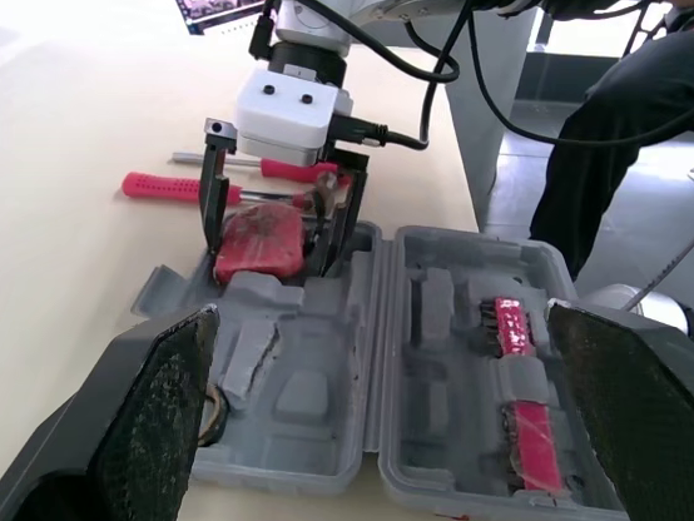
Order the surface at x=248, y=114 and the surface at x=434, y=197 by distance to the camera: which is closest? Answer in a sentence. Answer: The surface at x=248, y=114 and the surface at x=434, y=197 differ in depth, and the closer of them is the surface at x=248, y=114.
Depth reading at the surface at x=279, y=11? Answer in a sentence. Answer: The distance between the camera and the surface at x=279, y=11 comes out to 11.5 in.
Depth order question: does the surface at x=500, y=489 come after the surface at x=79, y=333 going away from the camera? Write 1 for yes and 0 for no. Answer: 0
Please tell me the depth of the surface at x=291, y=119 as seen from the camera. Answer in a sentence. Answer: The scene depth at the surface at x=291, y=119 is 10.3 in.
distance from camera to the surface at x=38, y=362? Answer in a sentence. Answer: The distance between the lens and the surface at x=38, y=362 is 11.3 in.
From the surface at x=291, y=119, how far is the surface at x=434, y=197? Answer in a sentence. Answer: The segment joining the surface at x=291, y=119 and the surface at x=434, y=197 has a length of 7.6 in.
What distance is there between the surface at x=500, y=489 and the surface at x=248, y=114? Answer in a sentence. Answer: A straight line from the surface at x=500, y=489 to the surface at x=248, y=114 would be 8.7 in long.
